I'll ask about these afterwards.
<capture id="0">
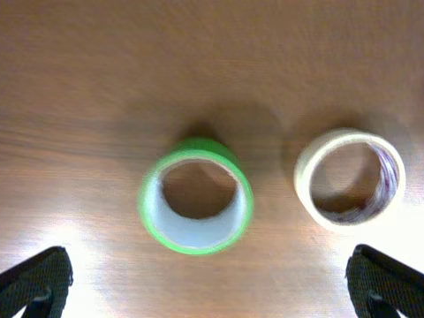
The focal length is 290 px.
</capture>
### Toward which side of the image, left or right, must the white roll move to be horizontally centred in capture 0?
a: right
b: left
b

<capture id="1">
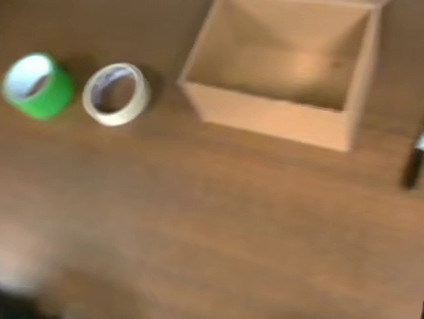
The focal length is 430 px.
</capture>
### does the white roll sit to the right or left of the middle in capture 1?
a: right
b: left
b

